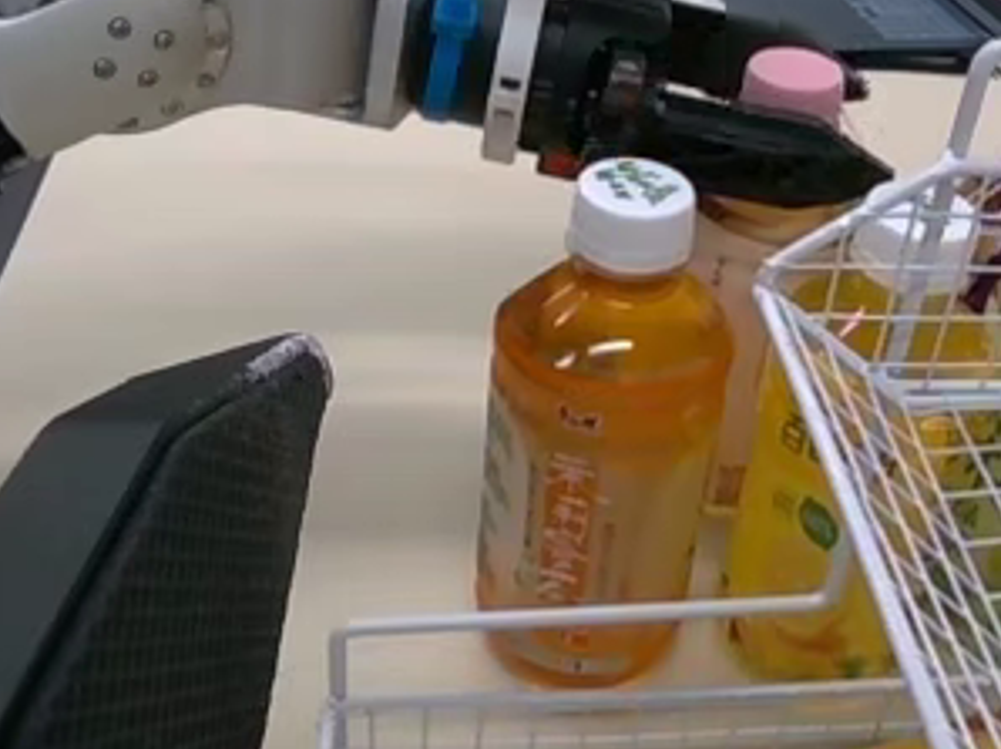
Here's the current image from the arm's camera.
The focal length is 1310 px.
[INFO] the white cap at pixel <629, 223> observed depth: 33.0 cm
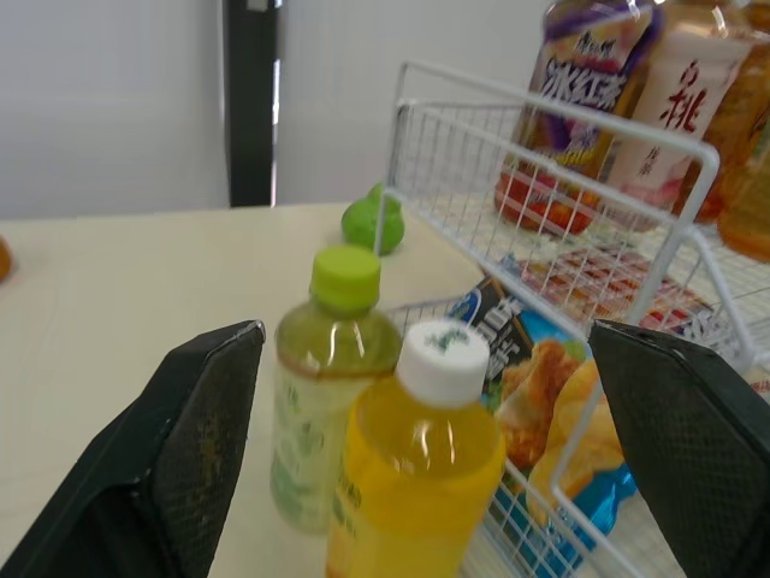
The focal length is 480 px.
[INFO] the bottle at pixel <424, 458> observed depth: 15.8 cm
